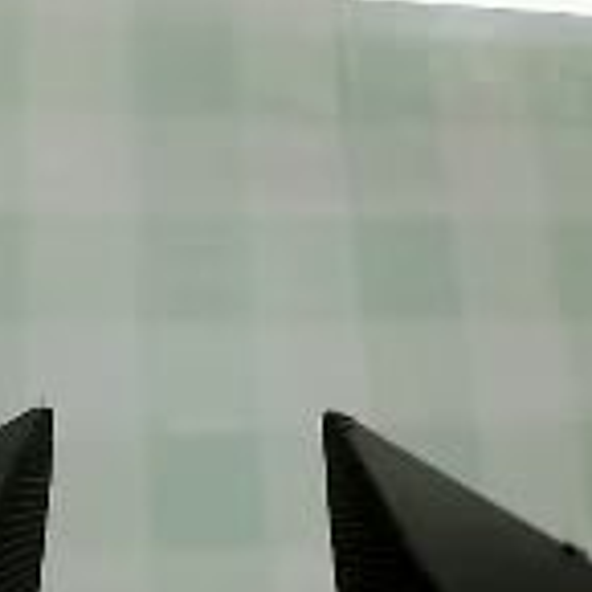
Query: Tell me the depth offset from pixel (161, 300) to pixel (545, 177). I need it in inches.
Result: 2.0 inches farther.
Query: Let me know the depth of pixel (500, 361). I need it in inches.
Result: Depth: 14.2 inches.
Query: How far is pixel (75, 557) from me, looking through this camera? I need it in inches.
Result: It's roughly 12.0 inches from the lens.
Query: What is the Euclidean distance between pixel (116, 414) and pixel (161, 300)? I need it in inches.
Result: approx 1.7 inches
Query: how far away is pixel (406, 491) from the camera in this shot
I need it in inches.
Result: Approximately 3.9 inches.
Query: Find the distance between pixel (312, 112) and the camera. I need it in inches.
Result: 14.5 inches.
Query: How far is pixel (116, 414) from me, looking through this camera? I need it in inches.
Result: Estimated at 12.6 inches.
